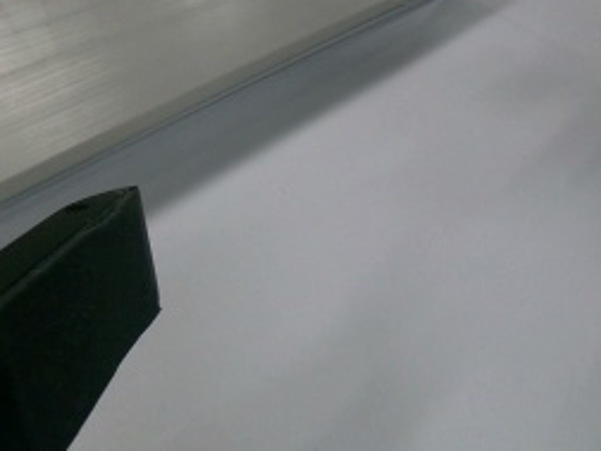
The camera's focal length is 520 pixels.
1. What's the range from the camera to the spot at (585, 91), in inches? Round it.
It's about 12 in away.
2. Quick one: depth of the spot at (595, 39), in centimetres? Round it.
Around 35 cm.
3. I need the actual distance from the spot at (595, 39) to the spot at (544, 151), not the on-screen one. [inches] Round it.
About 6 in.
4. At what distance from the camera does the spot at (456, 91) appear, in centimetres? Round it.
30 cm.
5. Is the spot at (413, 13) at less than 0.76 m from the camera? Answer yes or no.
yes
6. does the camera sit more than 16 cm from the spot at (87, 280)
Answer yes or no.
no
